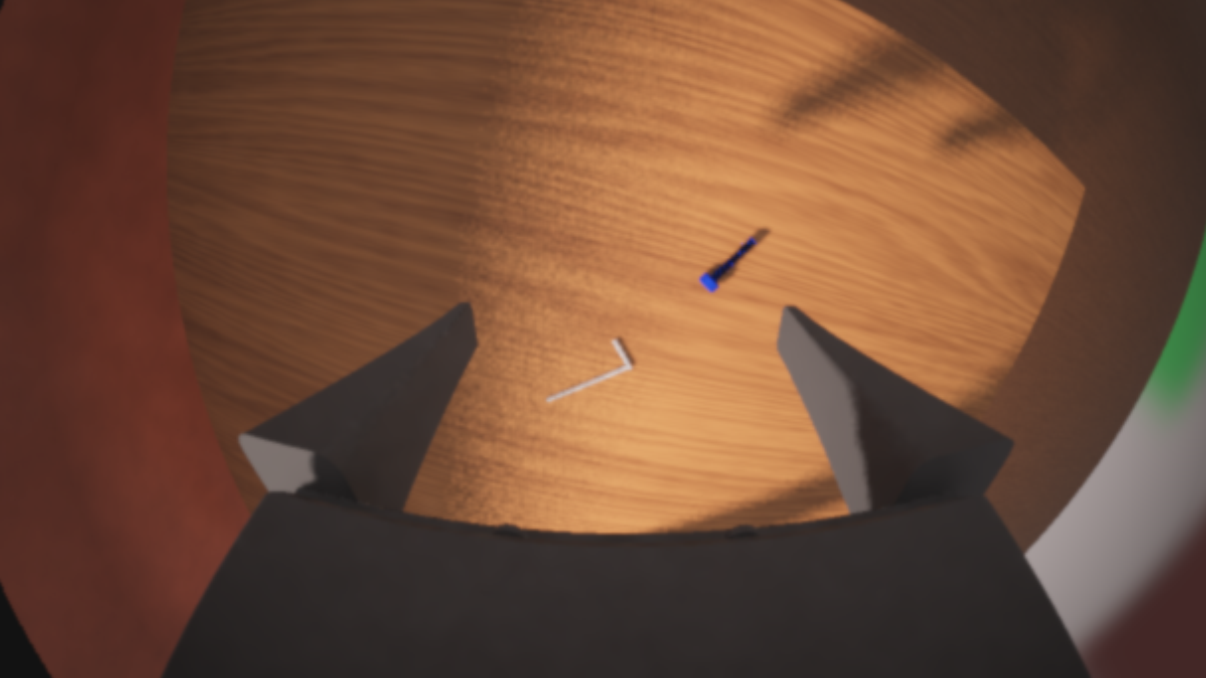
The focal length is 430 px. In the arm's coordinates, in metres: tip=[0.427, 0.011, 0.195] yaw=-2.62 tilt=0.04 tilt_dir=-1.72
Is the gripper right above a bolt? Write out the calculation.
Bolt: pixel (726, 267)
Where the gripper would land: (622, 237)
Offset right in the image ≈ 0.055 m
Offset up in the image ≈ -0.014 m
Image right, in the arm's axes = (cos(yaw), sin(yaw)) = (cos(-2.62), sin(-2.62)) = (-0.867, -0.498)
Image up, in the arm's axes = (-sin(yaw), cos(yaw)) = (0.498, -0.867)
Move = offset right · image right + offset up · image up = 0.055 · (-0.867, -0.498) + (-0.014) · (0.498, -0.867) = (-0.055, -0.015) m
New position = tip + move = (0.427, 0.011) + (-0.055, -0.015) = (0.372, -0.004) m
Length of the move = √((-0.055)² + (-0.015)²) = 0.057 m
Lined up (within 0.02 m)? 0.057 ≥ 0.02, so no
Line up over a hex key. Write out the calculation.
Hex key: pixel (599, 378)
Where the gripper would land: (622, 237)
Offset right in the image ≈ -0.015 m
Offset up in the image ≈ -0.088 m
Image right, in the arm's axes = (cos(yaw), sin(yaw)) = (cos(-2.62), sin(-2.62)) = (-0.867, -0.498)
Image up, in the arm's axes = (-sin(yaw), cos(yaw)) = (0.498, -0.867)
Move = offset right · image right + offset up · image up = -0.015 · (-0.867, -0.498) + (-0.088) · (0.498, -0.867) = (-0.031, 0.084) m
New position = tip + move = (0.427, 0.011) + (-0.031, 0.084) = (0.396, 0.095) m
Length of the move = √((-0.031)² + 0.084²) = 0.090 m
Already lined up (within 0.02 m)? 0.090 ≥ 0.02, so no
